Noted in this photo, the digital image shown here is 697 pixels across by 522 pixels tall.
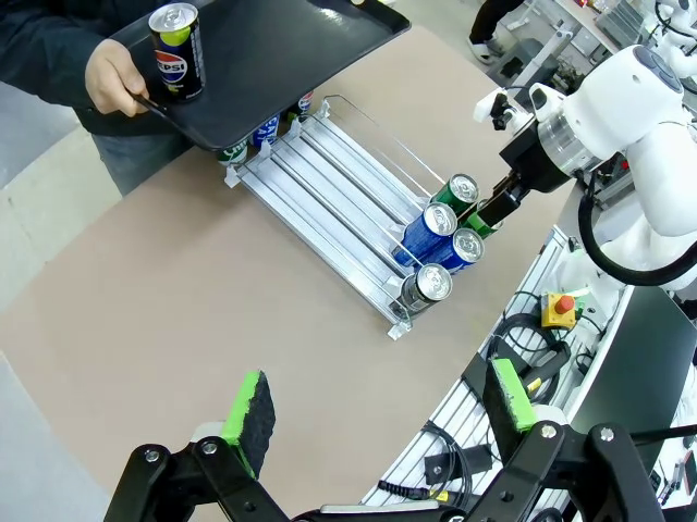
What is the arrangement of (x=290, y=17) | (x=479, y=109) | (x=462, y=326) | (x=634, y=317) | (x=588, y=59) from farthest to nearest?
(x=588, y=59) → (x=634, y=317) → (x=462, y=326) → (x=290, y=17) → (x=479, y=109)

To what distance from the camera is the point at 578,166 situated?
0.391 metres

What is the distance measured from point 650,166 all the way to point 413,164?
464 mm

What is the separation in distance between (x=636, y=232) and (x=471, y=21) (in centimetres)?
262.7

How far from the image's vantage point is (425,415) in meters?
0.585

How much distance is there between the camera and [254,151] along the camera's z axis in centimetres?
64.9

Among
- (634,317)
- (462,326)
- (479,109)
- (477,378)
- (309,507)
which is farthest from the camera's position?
(634,317)

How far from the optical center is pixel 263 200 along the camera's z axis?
2.048 feet

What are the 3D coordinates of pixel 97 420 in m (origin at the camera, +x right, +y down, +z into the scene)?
(-0.357, 0.220, 0.454)

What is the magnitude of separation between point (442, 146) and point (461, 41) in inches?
85.99

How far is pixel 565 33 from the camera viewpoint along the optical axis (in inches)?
60.01

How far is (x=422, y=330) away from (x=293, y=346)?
210 millimetres

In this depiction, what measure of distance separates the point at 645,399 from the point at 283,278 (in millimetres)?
1008

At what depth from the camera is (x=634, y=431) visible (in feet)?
2.561

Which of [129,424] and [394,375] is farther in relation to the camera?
[394,375]

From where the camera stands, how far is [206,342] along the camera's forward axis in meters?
0.535

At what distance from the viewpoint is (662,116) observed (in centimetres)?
29.2

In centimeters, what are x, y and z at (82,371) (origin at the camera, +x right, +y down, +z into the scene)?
(-38.6, 15.3, 46.9)

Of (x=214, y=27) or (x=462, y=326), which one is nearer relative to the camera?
(x=214, y=27)

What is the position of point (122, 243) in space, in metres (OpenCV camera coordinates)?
(-0.349, -0.037, 0.544)

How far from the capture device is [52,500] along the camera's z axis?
0.970 meters

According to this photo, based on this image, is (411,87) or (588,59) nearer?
(411,87)

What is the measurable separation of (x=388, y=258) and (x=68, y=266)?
52.1cm
